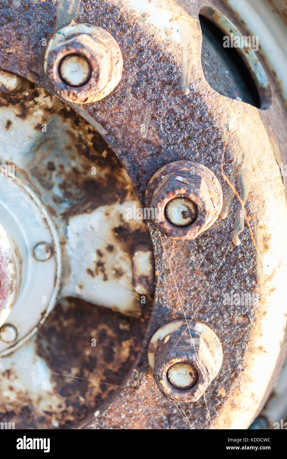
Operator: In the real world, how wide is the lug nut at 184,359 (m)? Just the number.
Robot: 0.047
